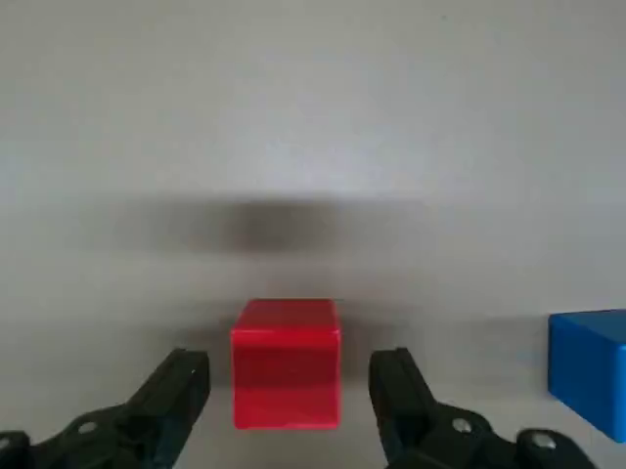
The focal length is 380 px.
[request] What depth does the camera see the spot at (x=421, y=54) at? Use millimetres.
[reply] About 206 millimetres.
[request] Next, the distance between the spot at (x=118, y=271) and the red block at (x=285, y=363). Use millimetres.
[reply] ~111 millimetres
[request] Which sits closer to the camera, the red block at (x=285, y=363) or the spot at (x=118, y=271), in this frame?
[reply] I'd say the red block at (x=285, y=363).
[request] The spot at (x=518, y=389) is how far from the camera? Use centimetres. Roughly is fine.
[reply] The camera is 23 centimetres from the spot at (x=518, y=389).
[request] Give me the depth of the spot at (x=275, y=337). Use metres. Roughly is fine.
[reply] About 0.17 metres.
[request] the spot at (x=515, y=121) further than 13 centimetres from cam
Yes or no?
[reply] yes
